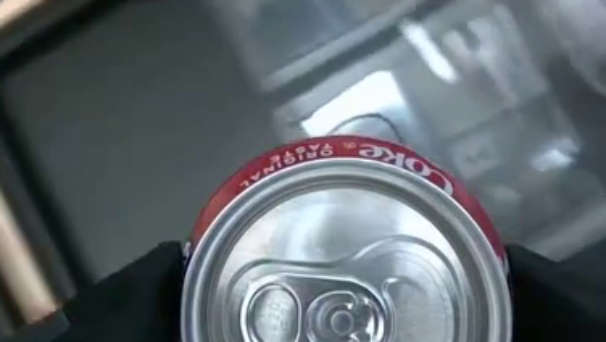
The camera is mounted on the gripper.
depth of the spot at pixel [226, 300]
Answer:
8.8 cm
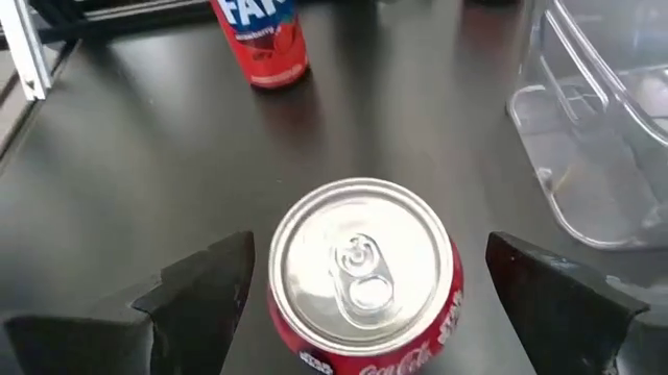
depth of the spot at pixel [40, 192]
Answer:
30.5 cm
